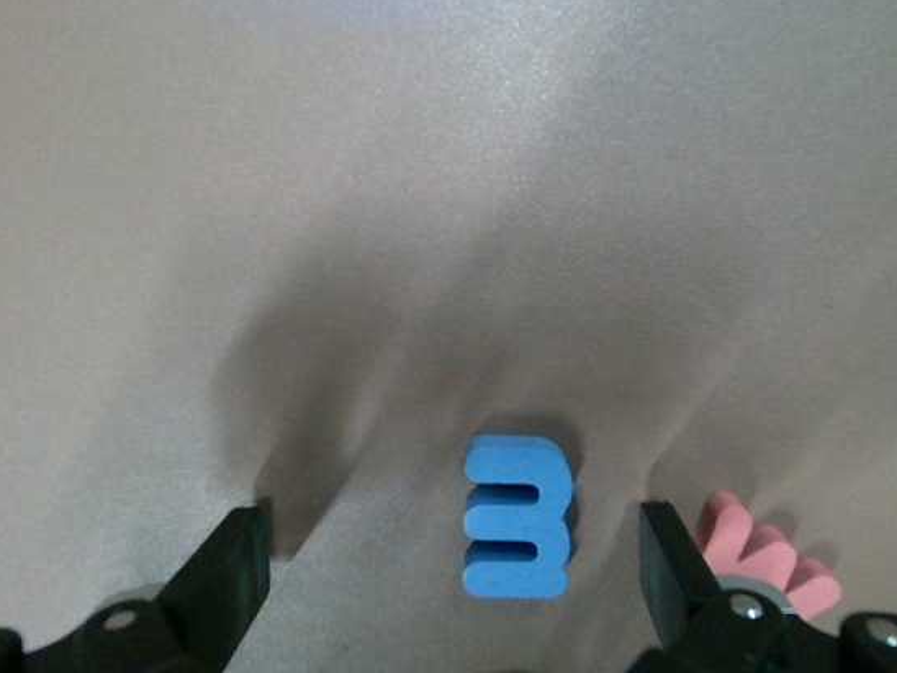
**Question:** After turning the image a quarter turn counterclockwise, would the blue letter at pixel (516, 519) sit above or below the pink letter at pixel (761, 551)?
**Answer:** below

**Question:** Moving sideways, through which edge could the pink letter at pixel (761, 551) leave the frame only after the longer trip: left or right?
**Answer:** left

